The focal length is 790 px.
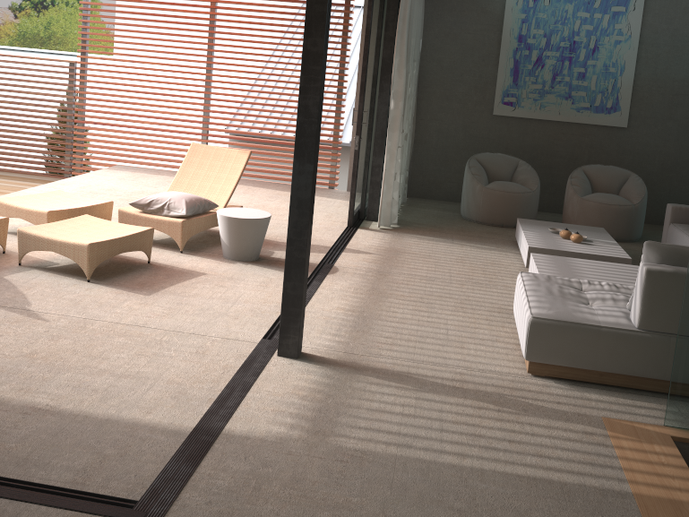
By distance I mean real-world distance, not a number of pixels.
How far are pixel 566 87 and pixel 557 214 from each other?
1682mm

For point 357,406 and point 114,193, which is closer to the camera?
point 357,406

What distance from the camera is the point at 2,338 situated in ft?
15.3

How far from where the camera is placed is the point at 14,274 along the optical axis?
230 inches

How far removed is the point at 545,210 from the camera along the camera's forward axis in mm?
10630

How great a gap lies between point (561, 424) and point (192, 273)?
3214 millimetres

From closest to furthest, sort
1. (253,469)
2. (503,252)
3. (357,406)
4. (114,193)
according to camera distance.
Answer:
(253,469) < (357,406) < (503,252) < (114,193)

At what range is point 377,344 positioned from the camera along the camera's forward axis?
5.08 m

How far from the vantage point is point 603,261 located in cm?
711

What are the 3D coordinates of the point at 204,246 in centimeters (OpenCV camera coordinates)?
(-126, -11, 717)

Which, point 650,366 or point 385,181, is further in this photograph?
point 385,181

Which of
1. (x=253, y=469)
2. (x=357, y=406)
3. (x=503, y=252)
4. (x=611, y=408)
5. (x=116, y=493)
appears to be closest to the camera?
(x=116, y=493)

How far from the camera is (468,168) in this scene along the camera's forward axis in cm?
953

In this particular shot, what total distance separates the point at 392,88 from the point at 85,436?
554cm

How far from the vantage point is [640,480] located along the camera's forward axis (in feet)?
12.1

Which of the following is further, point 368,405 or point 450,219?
point 450,219

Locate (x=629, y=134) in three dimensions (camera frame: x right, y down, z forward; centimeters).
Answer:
(372, -161, 1024)

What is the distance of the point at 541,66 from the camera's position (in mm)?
10173

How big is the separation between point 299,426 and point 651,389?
2157mm

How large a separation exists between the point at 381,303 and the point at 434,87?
5.32 metres

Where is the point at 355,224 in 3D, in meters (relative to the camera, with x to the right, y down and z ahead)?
(0.12, -0.38, 8.67)

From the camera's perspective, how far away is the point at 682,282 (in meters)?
4.51

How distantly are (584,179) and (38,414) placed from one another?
7.27 metres
